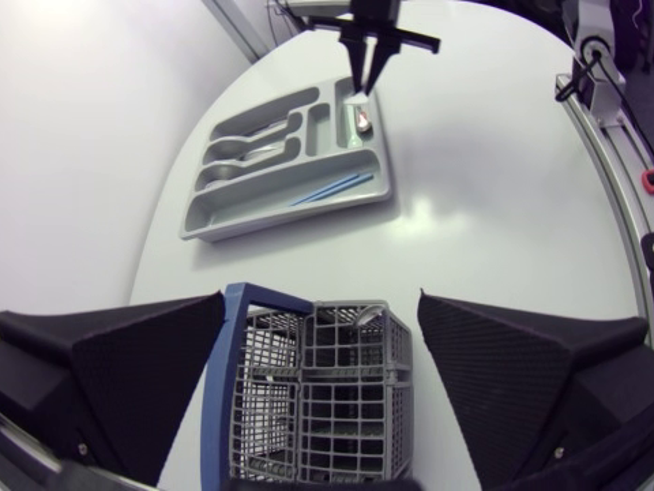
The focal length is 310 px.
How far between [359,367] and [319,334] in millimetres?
47

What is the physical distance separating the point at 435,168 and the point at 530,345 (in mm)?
385

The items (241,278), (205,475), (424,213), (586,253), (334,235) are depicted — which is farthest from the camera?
(241,278)

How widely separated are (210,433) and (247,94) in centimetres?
77.9

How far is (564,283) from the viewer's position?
0.875 ft

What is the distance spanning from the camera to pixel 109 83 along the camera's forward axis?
558mm

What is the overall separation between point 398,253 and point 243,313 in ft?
0.79

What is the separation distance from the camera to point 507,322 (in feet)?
0.19

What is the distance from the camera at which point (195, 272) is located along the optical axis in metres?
0.52

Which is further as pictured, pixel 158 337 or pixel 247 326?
pixel 247 326

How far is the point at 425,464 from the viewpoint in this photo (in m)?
0.26

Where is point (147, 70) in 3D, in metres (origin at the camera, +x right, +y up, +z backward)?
(-0.518, 0.495, -0.674)

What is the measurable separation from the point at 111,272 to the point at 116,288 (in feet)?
0.13

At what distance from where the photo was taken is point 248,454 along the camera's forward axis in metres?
0.22

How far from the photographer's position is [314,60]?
657mm

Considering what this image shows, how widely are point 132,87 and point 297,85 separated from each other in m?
0.46

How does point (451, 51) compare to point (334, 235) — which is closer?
point (334, 235)

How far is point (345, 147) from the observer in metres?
0.46

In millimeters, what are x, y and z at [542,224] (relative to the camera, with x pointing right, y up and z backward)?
(257, 20, -302)

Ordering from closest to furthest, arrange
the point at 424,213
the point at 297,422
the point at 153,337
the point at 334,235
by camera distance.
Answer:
the point at 153,337 → the point at 297,422 → the point at 424,213 → the point at 334,235

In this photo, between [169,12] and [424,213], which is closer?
[424,213]

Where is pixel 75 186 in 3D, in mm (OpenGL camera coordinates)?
(-538, 115, -491)

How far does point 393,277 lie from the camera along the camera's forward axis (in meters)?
0.36
